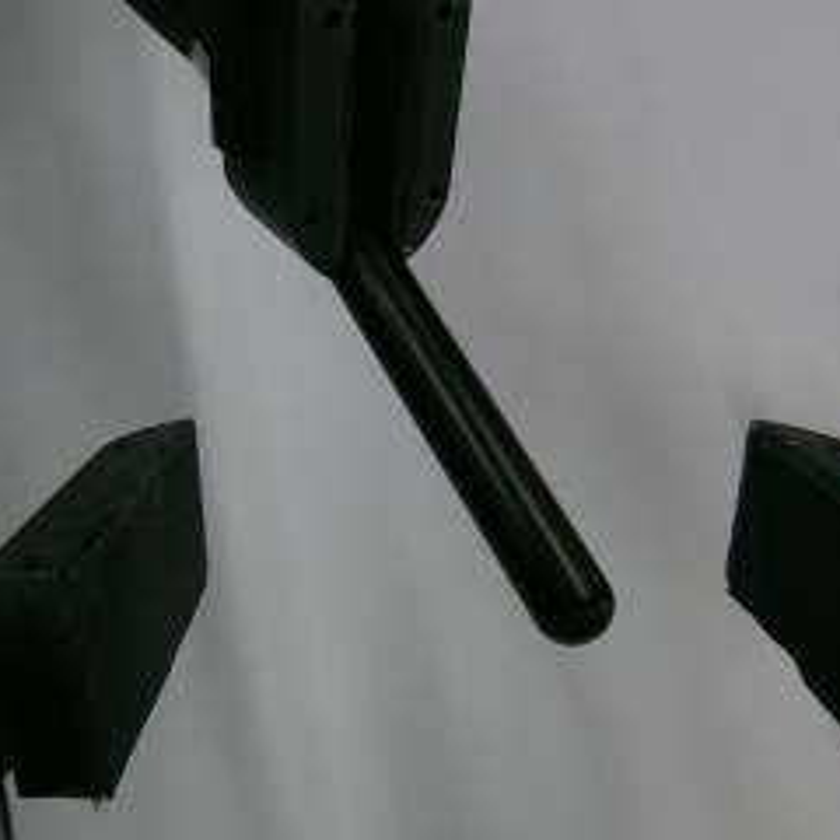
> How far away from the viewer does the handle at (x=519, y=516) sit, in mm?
About 108 mm.
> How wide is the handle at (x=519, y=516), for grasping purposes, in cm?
About 1.1 cm.
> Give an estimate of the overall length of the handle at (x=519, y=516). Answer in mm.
About 72 mm.
